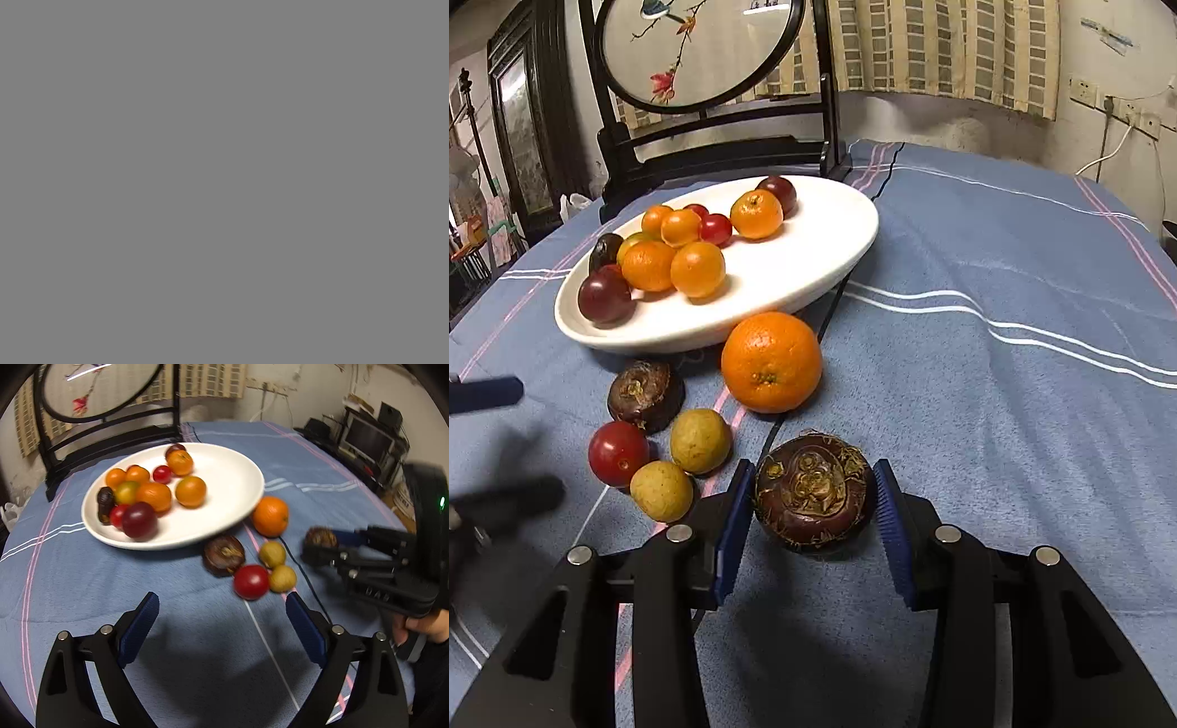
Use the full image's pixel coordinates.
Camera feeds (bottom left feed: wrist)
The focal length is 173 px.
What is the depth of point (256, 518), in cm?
18.0
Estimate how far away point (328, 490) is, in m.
0.285
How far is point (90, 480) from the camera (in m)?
0.255
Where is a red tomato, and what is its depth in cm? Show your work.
Position in the image: (251, 581)
Edge pixels: (251, 564), (251, 601)
Size in pixels = 601 - 564 = 37 px
Physical size ≈ 3.1 cm
Depth = focal length * physical size / size in pixels = 173 * 3.1 / 37 = 14.5 cm
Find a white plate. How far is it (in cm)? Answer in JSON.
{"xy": [235, 495], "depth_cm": 22.5}
